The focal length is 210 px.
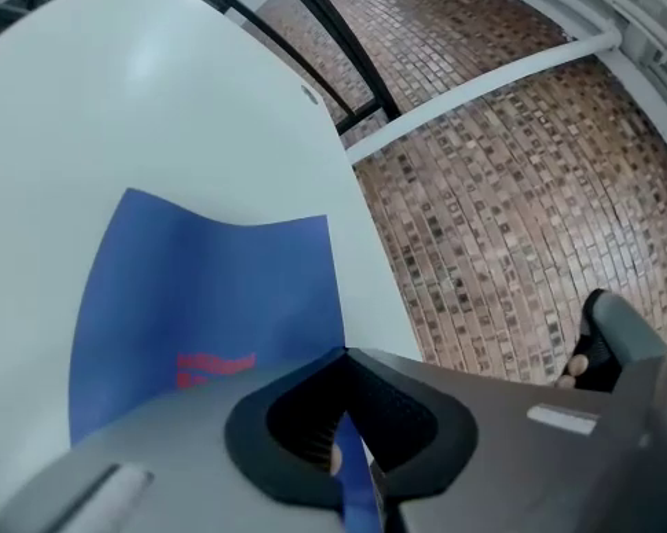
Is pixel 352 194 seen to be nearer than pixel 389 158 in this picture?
Yes

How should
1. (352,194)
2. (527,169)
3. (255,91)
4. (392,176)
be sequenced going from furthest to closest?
1. (392,176)
2. (527,169)
3. (352,194)
4. (255,91)

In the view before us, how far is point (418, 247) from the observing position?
101.7 cm

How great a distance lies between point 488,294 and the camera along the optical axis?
828 mm

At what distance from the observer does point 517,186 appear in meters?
0.728

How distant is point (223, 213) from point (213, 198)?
0.052 feet

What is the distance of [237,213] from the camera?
7.10 inches

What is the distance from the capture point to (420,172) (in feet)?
3.269

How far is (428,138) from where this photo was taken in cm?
95.9

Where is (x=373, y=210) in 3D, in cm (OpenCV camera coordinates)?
(22.9, -32.1, 115.5)

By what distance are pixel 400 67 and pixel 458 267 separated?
4.498 ft

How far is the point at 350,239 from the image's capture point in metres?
0.339

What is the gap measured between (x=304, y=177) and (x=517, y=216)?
1001mm

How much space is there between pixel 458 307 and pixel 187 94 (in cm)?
114.0

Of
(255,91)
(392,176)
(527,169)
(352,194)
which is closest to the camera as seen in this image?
(255,91)

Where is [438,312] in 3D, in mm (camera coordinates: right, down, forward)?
(519, 238, 965)

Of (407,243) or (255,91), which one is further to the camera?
(407,243)

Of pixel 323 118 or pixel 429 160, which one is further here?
pixel 429 160

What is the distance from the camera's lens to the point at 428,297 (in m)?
0.993

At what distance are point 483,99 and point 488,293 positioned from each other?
1.046 meters

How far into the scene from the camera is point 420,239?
3.319 ft

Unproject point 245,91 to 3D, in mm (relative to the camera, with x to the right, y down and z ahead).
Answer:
(-139, -263, 243)

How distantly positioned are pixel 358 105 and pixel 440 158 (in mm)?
747
